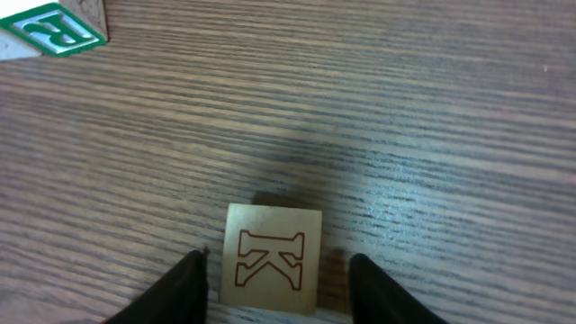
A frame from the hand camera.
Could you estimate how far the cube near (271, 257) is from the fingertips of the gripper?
around 5 mm

